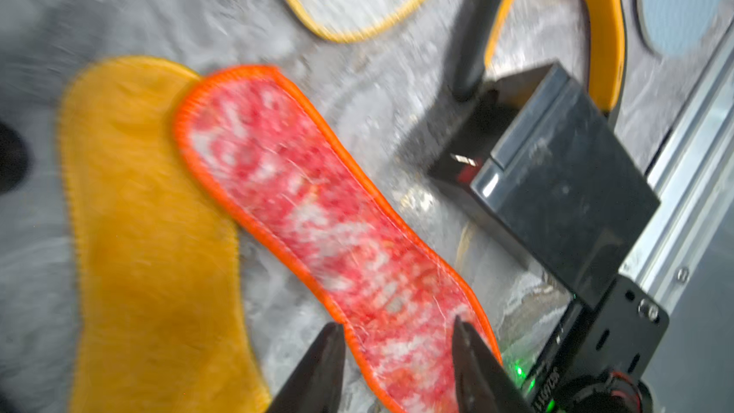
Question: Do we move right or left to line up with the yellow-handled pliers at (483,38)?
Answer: Right.

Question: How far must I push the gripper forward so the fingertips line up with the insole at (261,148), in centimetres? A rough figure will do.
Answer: 6 cm.

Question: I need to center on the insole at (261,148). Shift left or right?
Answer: Left.

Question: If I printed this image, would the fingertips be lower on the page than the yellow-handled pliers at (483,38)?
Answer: Yes.

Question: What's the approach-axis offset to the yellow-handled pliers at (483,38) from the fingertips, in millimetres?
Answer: 97 mm.

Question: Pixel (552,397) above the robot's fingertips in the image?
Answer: No.

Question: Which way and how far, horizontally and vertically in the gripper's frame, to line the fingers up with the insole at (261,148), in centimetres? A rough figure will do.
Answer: 6 cm to the left, then 4 cm up.

